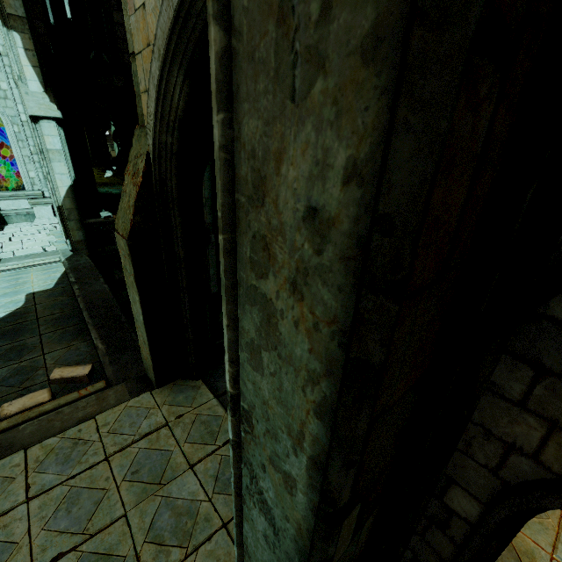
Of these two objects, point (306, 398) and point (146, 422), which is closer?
point (306, 398)

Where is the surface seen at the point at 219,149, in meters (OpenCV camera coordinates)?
(-0.16, -0.35, 0.74)

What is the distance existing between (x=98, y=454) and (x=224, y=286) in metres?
4.85

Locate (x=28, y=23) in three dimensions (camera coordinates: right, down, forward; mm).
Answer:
(-8065, -8233, 8977)

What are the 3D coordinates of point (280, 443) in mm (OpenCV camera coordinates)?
(-2, 559, 970)

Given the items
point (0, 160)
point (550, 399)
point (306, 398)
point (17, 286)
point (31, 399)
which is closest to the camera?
point (306, 398)

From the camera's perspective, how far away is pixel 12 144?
13.6 meters

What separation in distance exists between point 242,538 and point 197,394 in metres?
3.90

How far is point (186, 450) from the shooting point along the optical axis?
4.27 meters

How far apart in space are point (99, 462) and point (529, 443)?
5050 mm

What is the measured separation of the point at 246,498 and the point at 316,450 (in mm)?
896

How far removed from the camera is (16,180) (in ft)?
71.5

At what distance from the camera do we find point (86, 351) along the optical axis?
248 inches

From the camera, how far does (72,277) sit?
332 inches

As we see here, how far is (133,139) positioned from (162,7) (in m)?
2.02

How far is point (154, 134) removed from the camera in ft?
11.5

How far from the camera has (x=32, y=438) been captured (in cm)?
445

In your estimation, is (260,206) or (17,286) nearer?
(260,206)

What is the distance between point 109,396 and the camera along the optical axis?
523cm

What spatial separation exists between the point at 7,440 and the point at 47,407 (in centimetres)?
64

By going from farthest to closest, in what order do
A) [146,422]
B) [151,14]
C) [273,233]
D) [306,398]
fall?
[146,422] > [151,14] > [306,398] > [273,233]

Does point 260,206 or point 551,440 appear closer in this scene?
point 260,206

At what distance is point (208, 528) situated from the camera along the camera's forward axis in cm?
342
